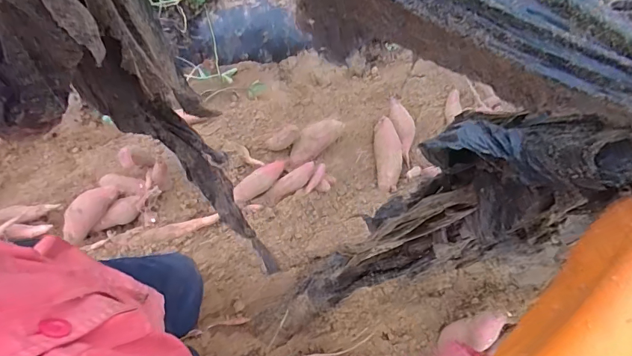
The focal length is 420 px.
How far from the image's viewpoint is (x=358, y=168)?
4.681 ft

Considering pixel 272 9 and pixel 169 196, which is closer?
pixel 169 196

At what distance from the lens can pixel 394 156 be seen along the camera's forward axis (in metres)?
1.344

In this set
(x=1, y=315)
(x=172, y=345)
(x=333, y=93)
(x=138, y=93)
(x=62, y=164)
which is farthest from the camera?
(x=333, y=93)

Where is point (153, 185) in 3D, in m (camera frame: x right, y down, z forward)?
(-0.461, 0.022, 1.178)

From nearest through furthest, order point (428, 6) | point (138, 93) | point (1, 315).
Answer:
point (428, 6), point (1, 315), point (138, 93)

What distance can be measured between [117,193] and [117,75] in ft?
2.757

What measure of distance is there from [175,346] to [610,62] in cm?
34.8

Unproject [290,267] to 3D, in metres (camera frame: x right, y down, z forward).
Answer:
(-0.077, 0.265, 1.234)

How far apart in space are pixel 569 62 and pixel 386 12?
0.086 meters

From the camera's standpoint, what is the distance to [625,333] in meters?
0.154

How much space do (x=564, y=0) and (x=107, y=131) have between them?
1.535 meters

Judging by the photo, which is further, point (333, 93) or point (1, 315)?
point (333, 93)

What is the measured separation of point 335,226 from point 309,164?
207 mm

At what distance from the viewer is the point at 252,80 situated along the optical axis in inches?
62.36

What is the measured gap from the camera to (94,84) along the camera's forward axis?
1.404 ft

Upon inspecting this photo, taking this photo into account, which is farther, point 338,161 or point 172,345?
point 338,161

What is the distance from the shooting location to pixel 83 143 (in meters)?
1.409

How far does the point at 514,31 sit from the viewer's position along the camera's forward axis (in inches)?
5.81

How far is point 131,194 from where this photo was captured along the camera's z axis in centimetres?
118.2

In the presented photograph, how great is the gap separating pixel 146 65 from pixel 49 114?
127 millimetres

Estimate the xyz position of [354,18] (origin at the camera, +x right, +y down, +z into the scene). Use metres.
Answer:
(0.020, -0.082, 0.214)

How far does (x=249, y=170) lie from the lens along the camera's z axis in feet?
4.393
